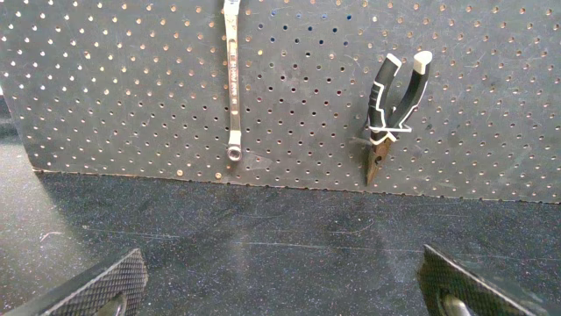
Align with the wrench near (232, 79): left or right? left
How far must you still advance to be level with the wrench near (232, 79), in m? 0.240
